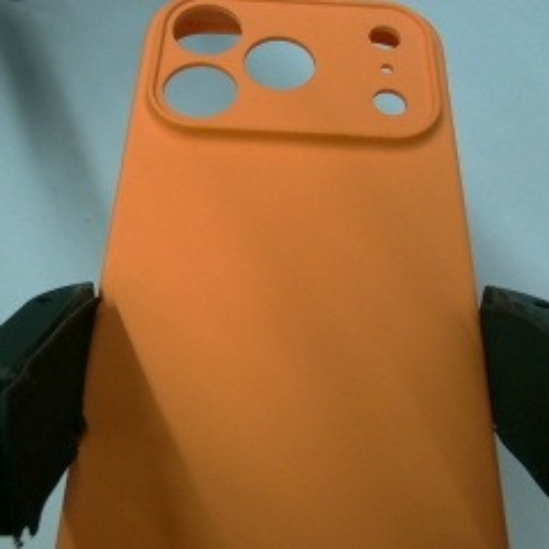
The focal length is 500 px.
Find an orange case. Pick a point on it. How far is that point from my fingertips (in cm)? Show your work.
Where the fingertips would meet: at (275, 303), depth ~ 11.2 cm
Orange case: at (287, 412), depth ~ 8.0 cm
Forward = object depth - fingertip depth = 8.0 - 11.2 = -3.2 cm
Right of the fingertips ~ -0.1 cm
Down from the fingertips ~ 1.6 cm
Distance = sqrt(forward**2 + right**2 + down**2) = sqrt((-3.2)**2 + (-0.1)**2 + 1.6**2) = 3.6 cm
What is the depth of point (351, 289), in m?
0.087
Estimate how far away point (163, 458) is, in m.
0.077
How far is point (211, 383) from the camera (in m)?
0.081
